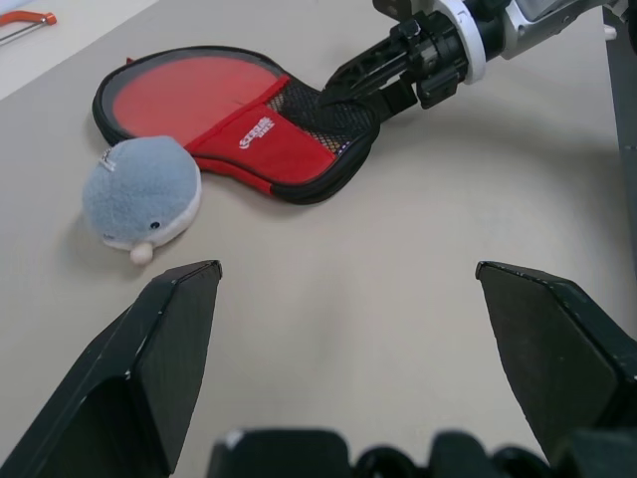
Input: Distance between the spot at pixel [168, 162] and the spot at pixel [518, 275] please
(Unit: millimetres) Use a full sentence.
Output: The straight-line distance between the spot at pixel [168, 162] and the spot at pixel [518, 275] is 229 millimeters.
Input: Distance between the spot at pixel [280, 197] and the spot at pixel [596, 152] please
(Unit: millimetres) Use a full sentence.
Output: The straight-line distance between the spot at pixel [280, 197] and the spot at pixel [596, 152] is 252 millimeters.
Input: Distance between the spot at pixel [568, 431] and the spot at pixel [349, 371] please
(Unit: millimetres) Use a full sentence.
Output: The straight-line distance between the spot at pixel [568, 431] and the spot at pixel [349, 371] is 149 millimeters.
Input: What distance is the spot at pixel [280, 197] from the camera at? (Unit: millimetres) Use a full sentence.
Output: Along the camera's viewing axis, the spot at pixel [280, 197] is 280 millimeters out.
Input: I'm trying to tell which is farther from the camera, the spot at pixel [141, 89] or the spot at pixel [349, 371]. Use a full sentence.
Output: Between the spot at pixel [349, 371] and the spot at pixel [141, 89], the one that lies farther from the camera is the spot at pixel [141, 89].
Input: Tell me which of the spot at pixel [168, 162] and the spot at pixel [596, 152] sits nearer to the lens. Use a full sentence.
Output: Looking at the spot at pixel [168, 162] and the spot at pixel [596, 152], what sits nearer the lens is the spot at pixel [168, 162].
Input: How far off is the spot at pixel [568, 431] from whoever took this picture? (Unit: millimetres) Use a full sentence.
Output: The camera sees the spot at pixel [568, 431] at a depth of 67 millimeters.
